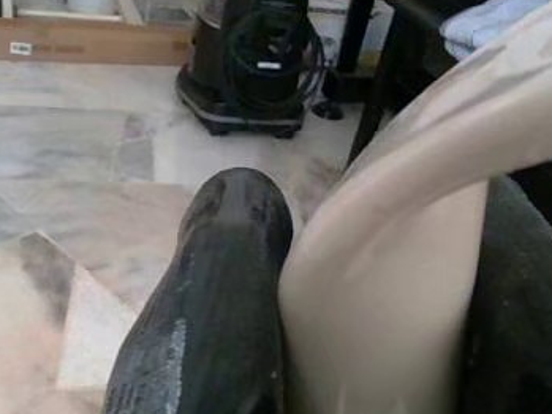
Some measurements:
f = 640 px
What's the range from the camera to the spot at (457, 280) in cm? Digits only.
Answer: 6.3
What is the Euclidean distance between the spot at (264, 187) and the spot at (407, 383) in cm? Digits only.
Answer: 4.1
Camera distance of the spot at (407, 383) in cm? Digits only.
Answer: 6.7
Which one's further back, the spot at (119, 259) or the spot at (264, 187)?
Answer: spot at (119, 259)
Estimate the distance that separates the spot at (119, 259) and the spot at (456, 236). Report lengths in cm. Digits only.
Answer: 116.3
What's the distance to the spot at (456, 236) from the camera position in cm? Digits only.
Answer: 6.1
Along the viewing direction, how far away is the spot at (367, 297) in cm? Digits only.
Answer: 6.2
